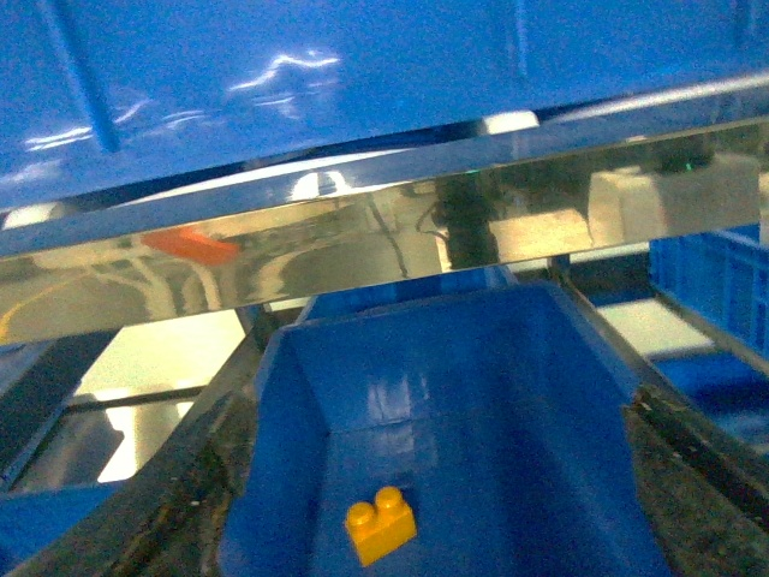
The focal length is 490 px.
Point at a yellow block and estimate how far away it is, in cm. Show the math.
Position in the image: (381, 524)
Opposite edges: (351, 541), (410, 507)
Span in pixels = √((410 − 351)² + (541 − 507)²) = 68 px
Actual span ≈ 6.6 cm
Distance = focal length × actual span / span in pixels = 490 × 6.6 / 68 = 47.6 cm
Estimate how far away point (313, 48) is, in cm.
17.3
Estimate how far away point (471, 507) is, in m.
0.521
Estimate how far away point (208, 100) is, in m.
0.179
